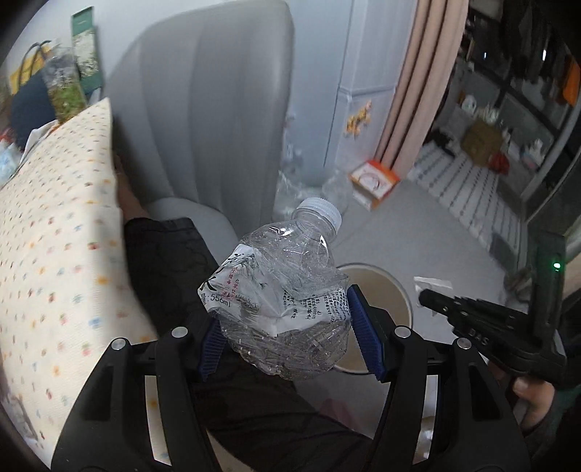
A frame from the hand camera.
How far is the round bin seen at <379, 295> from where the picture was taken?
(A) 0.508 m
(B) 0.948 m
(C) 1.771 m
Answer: A
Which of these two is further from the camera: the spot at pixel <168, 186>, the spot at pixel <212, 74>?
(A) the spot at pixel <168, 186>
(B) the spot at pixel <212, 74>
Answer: A
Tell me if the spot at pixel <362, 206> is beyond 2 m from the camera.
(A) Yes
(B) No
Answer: B
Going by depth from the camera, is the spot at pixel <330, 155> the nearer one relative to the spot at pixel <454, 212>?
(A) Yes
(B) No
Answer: A
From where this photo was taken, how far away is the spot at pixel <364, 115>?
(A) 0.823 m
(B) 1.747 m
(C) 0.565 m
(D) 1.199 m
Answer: A
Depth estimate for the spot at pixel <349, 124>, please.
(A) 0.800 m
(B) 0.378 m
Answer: A
